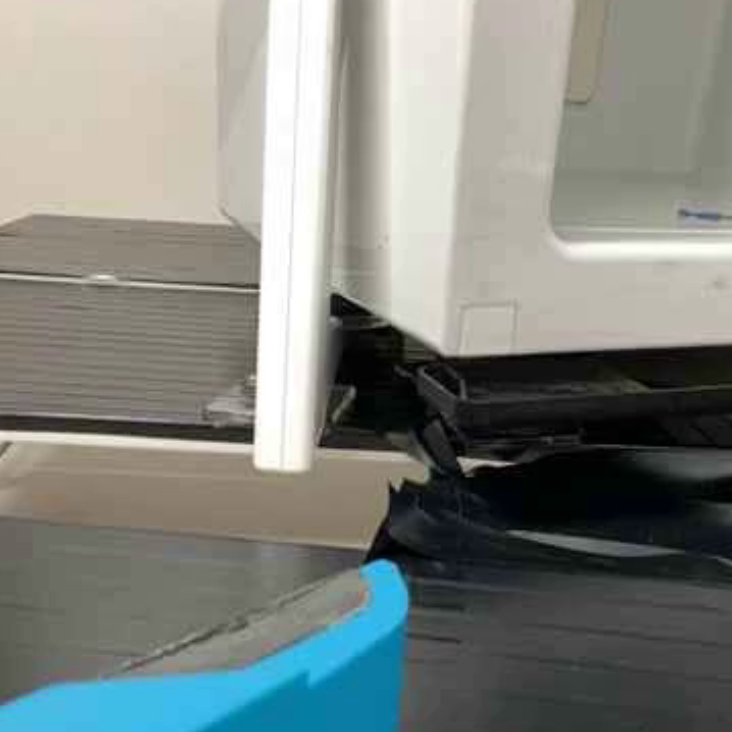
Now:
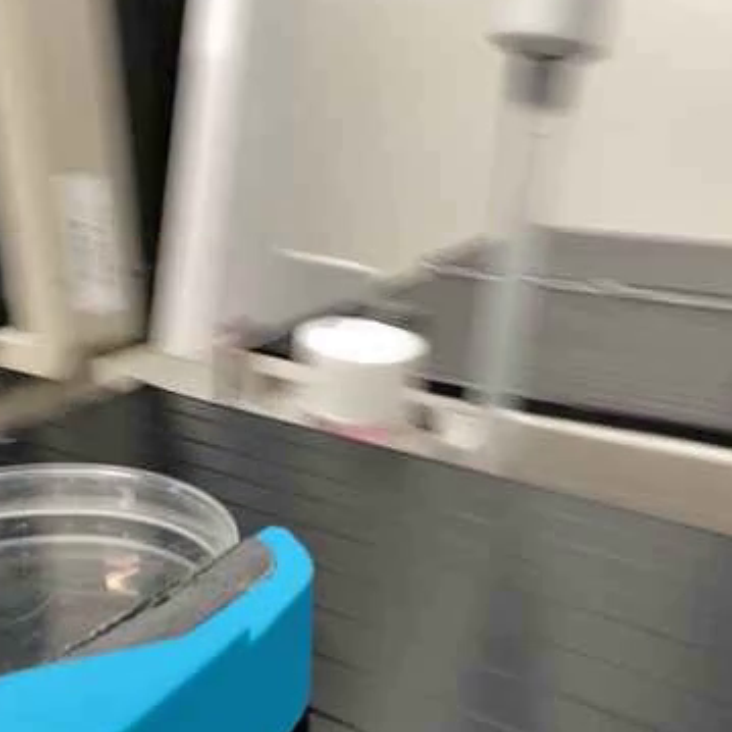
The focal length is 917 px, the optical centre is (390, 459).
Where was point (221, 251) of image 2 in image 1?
out of view
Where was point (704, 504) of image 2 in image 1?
[128, 491]
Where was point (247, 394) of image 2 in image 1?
out of view
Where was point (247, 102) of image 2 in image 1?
out of view
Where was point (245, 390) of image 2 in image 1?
out of view
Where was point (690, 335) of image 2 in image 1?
[155, 321]
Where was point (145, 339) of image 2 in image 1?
out of view
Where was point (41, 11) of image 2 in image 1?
out of view
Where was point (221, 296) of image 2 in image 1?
out of view
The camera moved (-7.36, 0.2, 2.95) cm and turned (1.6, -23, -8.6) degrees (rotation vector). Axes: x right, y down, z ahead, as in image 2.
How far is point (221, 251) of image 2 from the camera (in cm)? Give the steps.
Same point in image 1: out of view, so can't triangulate
Estimated depth ~ 41.4 cm
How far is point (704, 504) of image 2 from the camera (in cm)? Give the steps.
Same point in image 1: (128, 491)
Lens distortion: small
Corrected for the turn = (128, 491) rotated by (-1.6, 23, 8.6) degrees = (498, 505)
Shift in x = 498 - 704 = -206 px
Pixels from centre = 498 - 390 = 108 px
Depth = (focal length * move right - pixels from centre * move ahead) / shift = (917 * (-7.36) - 108 * 2.95) / (-206) = (-6749.12 - 318.6) / (-206) = -7067.72 / (-206) = 34.3 cm
